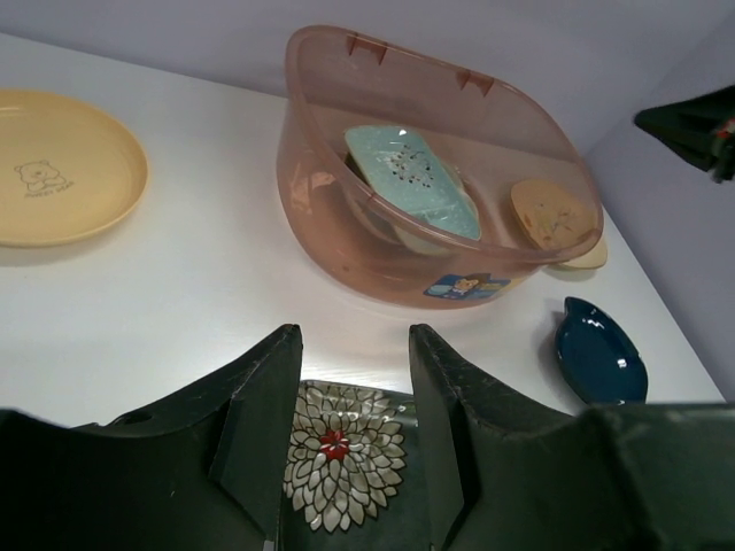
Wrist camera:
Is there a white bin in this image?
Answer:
Nope.
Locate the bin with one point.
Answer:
(345, 229)
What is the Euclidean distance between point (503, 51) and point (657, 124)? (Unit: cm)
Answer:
They're about 36 cm apart.
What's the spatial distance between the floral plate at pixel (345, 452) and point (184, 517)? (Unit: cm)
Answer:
I get 36 cm.
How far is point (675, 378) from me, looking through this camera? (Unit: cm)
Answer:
I'd estimate 69 cm.
